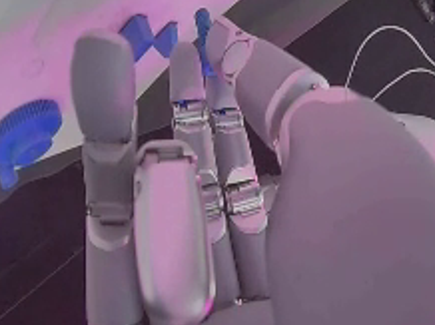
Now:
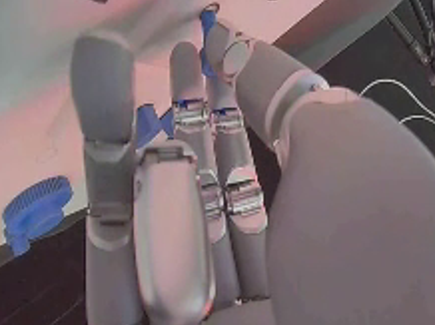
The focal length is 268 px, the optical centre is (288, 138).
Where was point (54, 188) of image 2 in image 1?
[42, 110]
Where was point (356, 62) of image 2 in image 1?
[361, 15]
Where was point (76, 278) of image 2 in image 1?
[74, 230]
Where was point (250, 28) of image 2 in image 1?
out of view
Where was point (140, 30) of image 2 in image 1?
out of view
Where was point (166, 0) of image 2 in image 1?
out of view
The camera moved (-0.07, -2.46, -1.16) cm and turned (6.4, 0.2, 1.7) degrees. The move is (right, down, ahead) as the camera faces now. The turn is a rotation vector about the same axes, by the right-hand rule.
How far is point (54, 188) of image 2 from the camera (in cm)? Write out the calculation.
Match in image 1: (42, 110)
Lens distortion: too large to triangulate
Depth ≈ 15.4 cm
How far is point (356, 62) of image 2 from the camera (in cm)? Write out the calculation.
Match in image 1: (361, 15)
Lens distortion: too large to triangulate
Depth ≈ 65.0 cm
